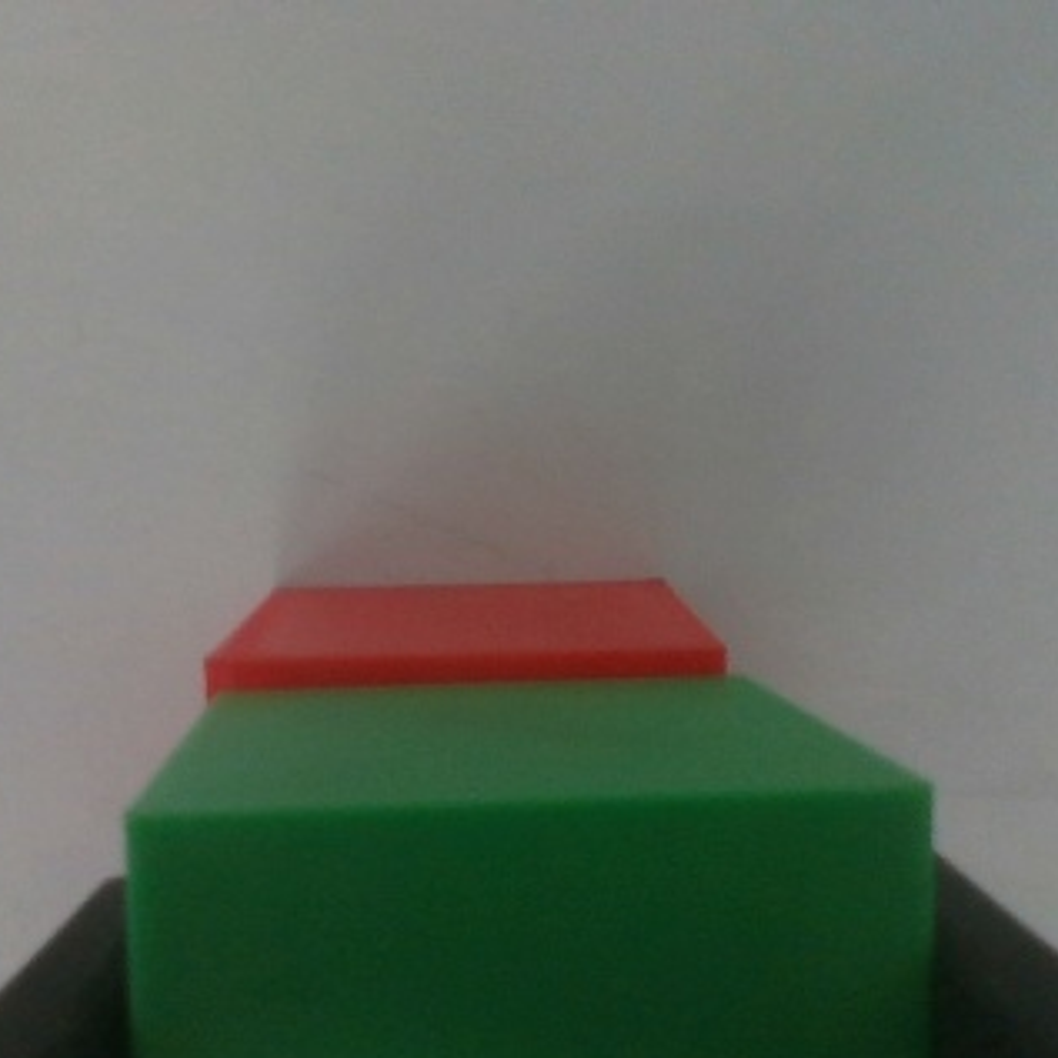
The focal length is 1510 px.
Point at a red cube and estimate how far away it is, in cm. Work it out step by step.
Pixel: (458, 629)
Endpoints: (219, 644), (703, 623)
Size in the image = √((703 - 219)² + (644 - 623)²) = 484 px
Physical size ≈ 5.4 cm
Depth = focal length · physical size / size in the image = 1510 · 5.4 / 484 = 16.8 cm
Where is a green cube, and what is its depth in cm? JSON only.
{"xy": [535, 969], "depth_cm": 8.9}
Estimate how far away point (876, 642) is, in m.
0.192
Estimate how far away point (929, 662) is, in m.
0.192
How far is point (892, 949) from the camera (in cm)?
9.7
